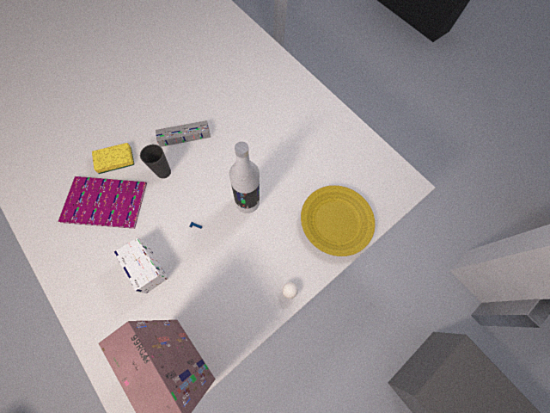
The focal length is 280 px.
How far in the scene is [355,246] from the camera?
32.27 inches

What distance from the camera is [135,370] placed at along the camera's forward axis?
438mm

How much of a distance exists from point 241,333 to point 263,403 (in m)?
0.873

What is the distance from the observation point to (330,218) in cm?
86.0

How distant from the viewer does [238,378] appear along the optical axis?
4.543ft

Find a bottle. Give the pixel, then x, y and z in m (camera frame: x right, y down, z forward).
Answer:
[245, 180], at (-0.071, -0.063, 0.670)

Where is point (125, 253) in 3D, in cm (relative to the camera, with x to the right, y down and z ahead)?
(-38.8, 12.1, 72.3)

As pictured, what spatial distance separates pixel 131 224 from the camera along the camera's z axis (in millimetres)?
816

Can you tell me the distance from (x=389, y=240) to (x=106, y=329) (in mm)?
1488

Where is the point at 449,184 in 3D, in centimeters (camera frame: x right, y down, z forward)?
(115.1, -14.5, 184.9)

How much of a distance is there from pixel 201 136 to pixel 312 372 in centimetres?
125.0

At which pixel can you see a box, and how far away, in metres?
(140,266), 0.713 metres

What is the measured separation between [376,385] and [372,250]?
0.689 metres

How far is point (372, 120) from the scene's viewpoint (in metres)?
2.012

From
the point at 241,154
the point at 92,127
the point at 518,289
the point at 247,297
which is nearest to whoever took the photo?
the point at 241,154

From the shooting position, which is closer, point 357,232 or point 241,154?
point 241,154

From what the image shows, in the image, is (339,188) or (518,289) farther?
(518,289)

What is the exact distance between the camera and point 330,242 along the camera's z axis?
831mm

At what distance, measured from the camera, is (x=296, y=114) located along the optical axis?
1005 millimetres

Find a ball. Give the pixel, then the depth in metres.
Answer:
(290,290), 0.739 metres
